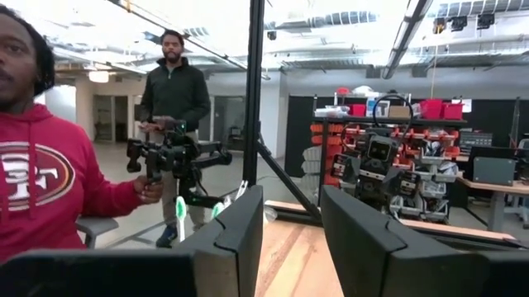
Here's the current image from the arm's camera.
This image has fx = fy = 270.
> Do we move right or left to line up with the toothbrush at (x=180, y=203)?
Left!
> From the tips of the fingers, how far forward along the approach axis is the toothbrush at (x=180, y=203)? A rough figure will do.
Roughly 0.25 m.
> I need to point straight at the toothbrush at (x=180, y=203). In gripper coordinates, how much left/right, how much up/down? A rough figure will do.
Left by 0.14 m, down by 0.16 m.
